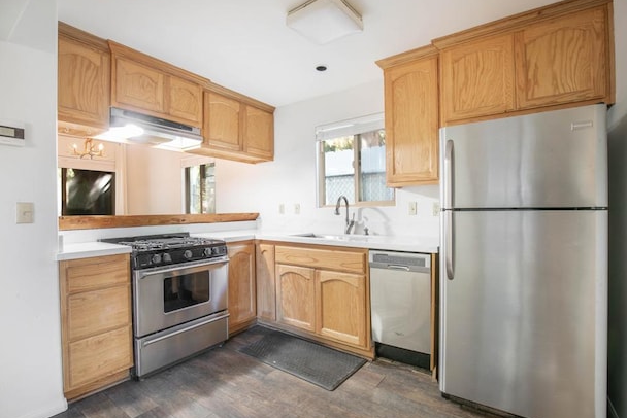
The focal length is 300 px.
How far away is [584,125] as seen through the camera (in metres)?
1.47

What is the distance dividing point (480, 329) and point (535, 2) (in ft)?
6.44

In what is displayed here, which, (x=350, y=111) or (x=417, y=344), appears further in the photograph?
(x=350, y=111)

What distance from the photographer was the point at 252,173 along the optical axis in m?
3.93

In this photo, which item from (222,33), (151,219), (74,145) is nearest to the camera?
(222,33)

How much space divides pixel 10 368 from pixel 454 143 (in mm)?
2751

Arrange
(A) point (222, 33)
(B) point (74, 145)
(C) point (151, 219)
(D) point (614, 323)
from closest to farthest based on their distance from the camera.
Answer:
(D) point (614, 323) < (A) point (222, 33) < (C) point (151, 219) < (B) point (74, 145)

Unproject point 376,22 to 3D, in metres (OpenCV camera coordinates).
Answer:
(0.42, -1.24, 1.99)

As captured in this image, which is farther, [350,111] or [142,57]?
[350,111]

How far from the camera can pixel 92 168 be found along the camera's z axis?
4.51 meters

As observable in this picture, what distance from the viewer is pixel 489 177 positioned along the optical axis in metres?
1.68

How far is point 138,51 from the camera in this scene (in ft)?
7.72

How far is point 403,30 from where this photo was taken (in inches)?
82.2

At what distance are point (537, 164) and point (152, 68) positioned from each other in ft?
9.22

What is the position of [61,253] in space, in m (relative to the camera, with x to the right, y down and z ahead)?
(-1.49, 0.26, 1.79)

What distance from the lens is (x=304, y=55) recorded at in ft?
7.94

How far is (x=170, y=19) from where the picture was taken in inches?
76.5

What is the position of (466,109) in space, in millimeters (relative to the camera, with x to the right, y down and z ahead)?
(1080, -703, 2132)

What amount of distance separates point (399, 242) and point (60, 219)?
2547mm

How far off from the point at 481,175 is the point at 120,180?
497cm

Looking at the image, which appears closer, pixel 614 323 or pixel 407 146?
pixel 614 323

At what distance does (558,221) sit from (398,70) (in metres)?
1.63

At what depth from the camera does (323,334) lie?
254 centimetres
